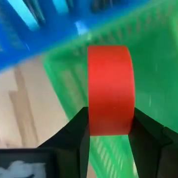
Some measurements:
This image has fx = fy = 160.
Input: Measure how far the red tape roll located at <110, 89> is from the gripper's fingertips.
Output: About 3.0 cm from the red tape roll located at <110, 89>.
